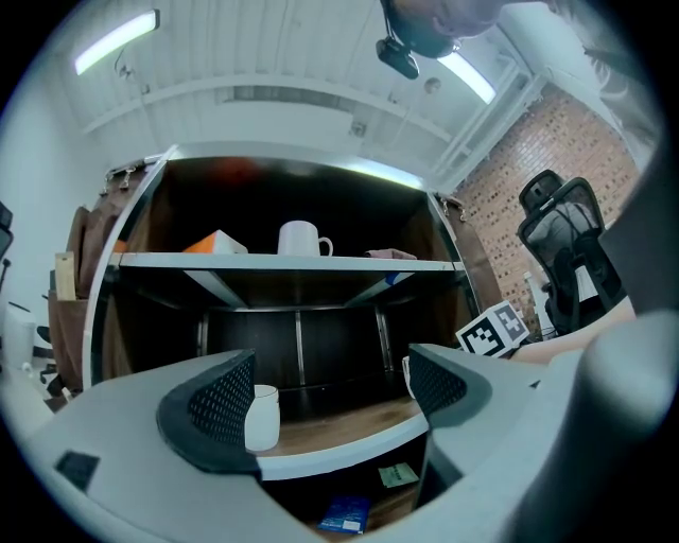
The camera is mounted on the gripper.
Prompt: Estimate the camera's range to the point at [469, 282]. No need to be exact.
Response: 33cm

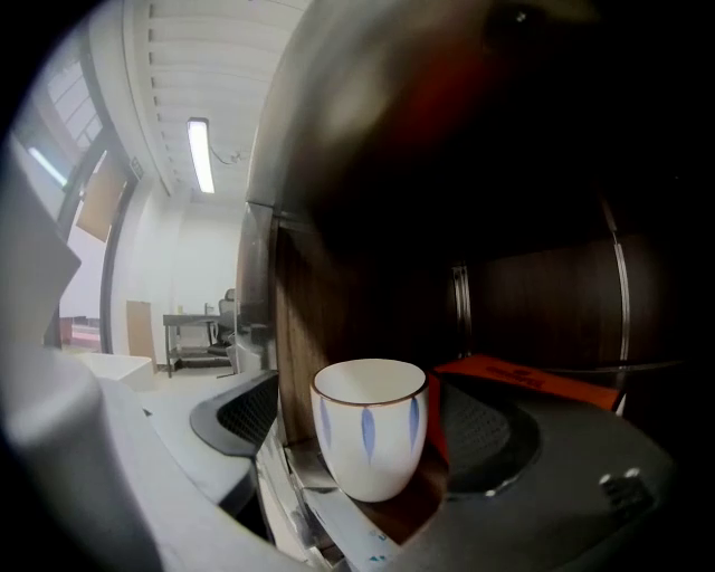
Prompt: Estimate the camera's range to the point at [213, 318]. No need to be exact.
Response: 175cm

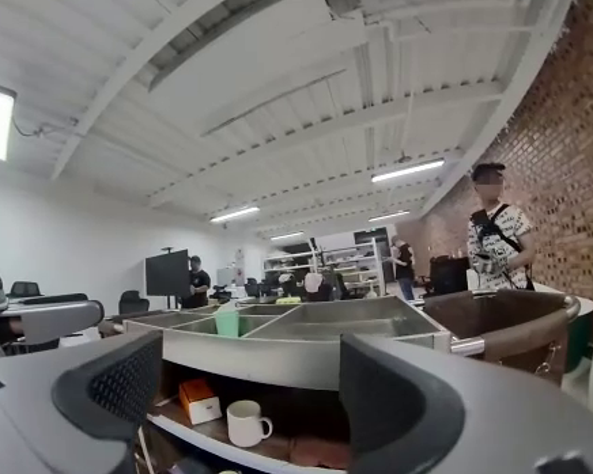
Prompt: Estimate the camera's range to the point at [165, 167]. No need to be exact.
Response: 260cm

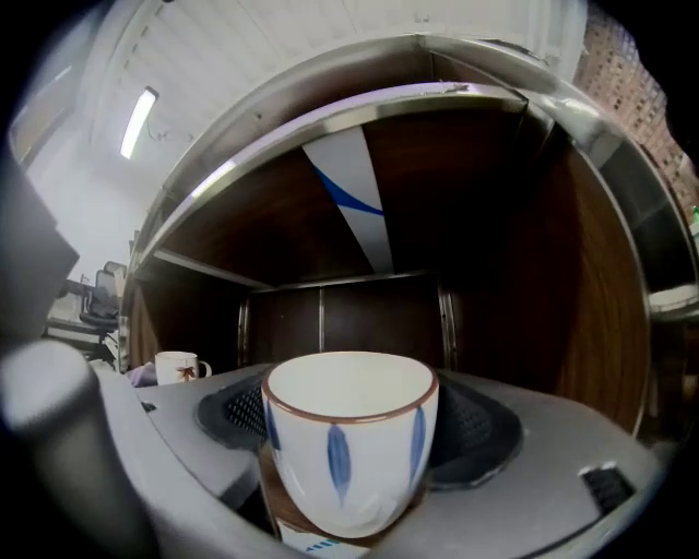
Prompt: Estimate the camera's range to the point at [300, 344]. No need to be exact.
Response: 50cm

